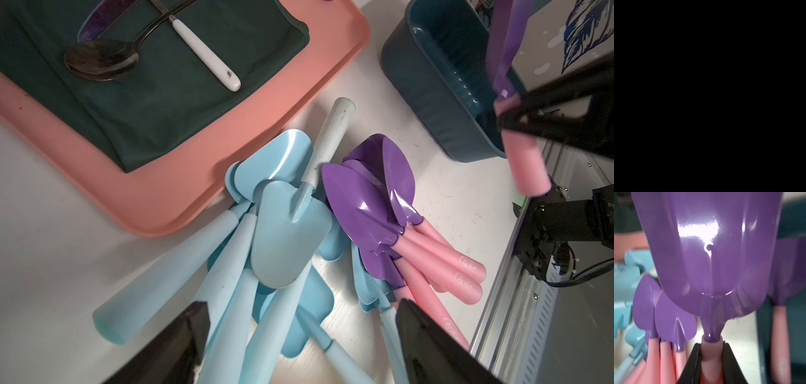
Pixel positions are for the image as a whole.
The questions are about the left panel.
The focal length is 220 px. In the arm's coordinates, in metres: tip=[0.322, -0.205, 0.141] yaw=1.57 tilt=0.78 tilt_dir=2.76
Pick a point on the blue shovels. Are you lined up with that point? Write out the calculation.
Blue shovels: at (285, 239)
Where the gripper would land if lowered vertically: (267, 281)
Offset right in the picture ~ 0.019 m
Offset up in the picture ~ 0.030 m
Picture right, in the arm's axes = (cos(yaw), sin(yaw)) = (cos(1.57), sin(1.57)) = (0.001, 1.000)
Picture up, in the arm's axes = (-sin(yaw), cos(yaw)) = (-1.000, 0.001)
Move = offset right * picture right + offset up * picture up = 0.019 * (0.001, 1.000) + 0.030 * (-1.000, 0.001) = (-0.030, 0.019) m
New position = tip + move = (0.322, -0.205) + (-0.030, 0.019) = (0.292, -0.186) m
Length of the move = sqrt((-0.030)**2 + 0.019**2) = 0.036 m
Lined up (within 0.02 m)? 0.036 >= 0.02, so no
